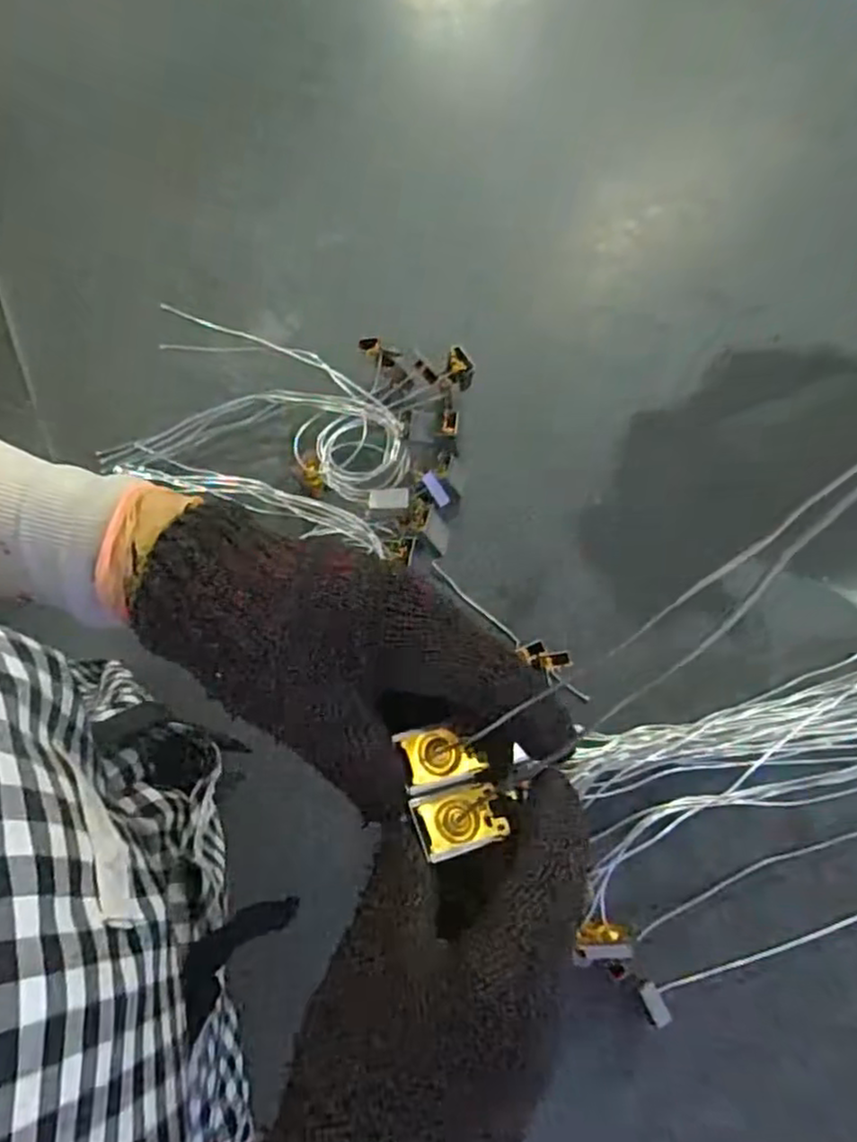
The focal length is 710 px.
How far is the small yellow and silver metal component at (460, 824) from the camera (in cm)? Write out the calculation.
Opposite edges: (422, 846), (507, 818)
True size ≈ 3.6 cm
Apparent size = √((507 - 422)² + (846 - 818)²) = 89 px
Depth = focal length × true size / apparent size = 710 × 3.6 / 89 = 28.7 cm
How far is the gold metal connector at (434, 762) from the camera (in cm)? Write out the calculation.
Opposite edges: (408, 786), (488, 764)
True size ≈ 3.4 cm
Apparent size = √((488 - 408)² + (786 - 764)²) = 83 px
Depth = focal length × true size / apparent size = 710 × 3.4 / 83 = 29.1 cm
